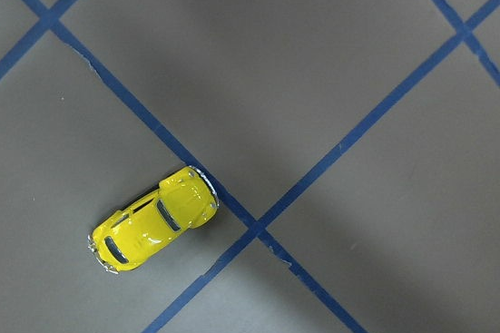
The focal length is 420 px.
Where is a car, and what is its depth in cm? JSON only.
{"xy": [182, 202], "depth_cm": 33.1}
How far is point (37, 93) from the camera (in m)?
0.34
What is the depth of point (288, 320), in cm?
38.8
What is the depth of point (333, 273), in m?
0.38
